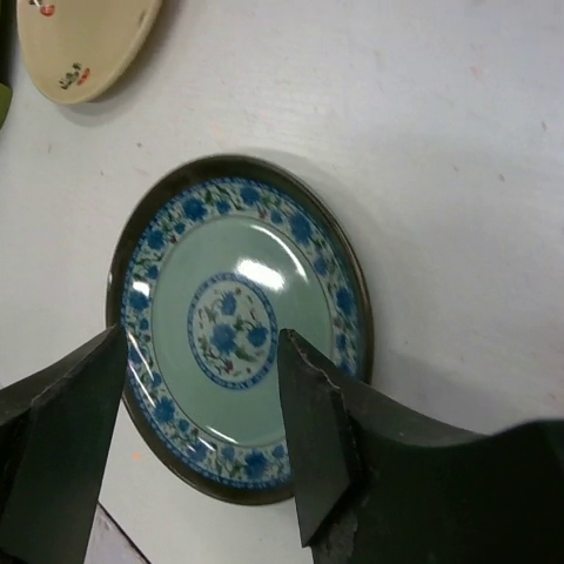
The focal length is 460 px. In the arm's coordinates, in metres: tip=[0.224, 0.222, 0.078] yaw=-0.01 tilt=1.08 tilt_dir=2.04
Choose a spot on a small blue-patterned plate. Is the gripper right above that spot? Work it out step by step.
Small blue-patterned plate: pixel (232, 255)
Going straight down, the gripper lands at: (297, 330)
Offset right in the picture ≈ -0.031 m
Offset up in the picture ≈ 0.033 m
Picture right, in the arm's axes = (cos(yaw), sin(yaw)) = (cos(-0.01), sin(-0.01)) = (1.000, -0.010)
Picture up, in the arm's axes = (-sin(yaw), cos(yaw)) = (0.010, 1.000)
Move = offset right × picture right + offset up × picture up = -0.031 × (1.000, -0.010) + 0.033 × (0.010, 1.000) = (-0.031, 0.033) m
Goal = tip + move = (0.224, 0.222) + (-0.031, 0.033) = (0.193, 0.255) m
Length of the move = √((-0.031)² + 0.033²) = 0.045 m
Lined up (within 0.02 m)? 0.045 ≥ 0.02, so no
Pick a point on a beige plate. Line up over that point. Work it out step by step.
Beige plate: pixel (80, 44)
Going straight down, the gripper lands at: (297, 330)
Offset right in the picture ≈ -0.148 m
Offset up in the picture ≈ 0.170 m
Picture right, in the arm's axes = (cos(yaw), sin(yaw)) = (cos(-0.01), sin(-0.01)) = (1.000, -0.010)
Picture up, in the arm's axes = (-sin(yaw), cos(yaw)) = (0.010, 1.000)
Move = offset right × picture right + offset up × picture up = -0.148 × (1.000, -0.010) + 0.170 × (0.010, 1.000) = (-0.146, 0.171) m
Goal = tip + move = (0.224, 0.222) + (-0.146, 0.171) = (0.078, 0.393) m
Length of the move = √((-0.146)² + 0.171²) = 0.225 m
Lined up already (within 0.02 m)? 0.225 ≥ 0.02, so no
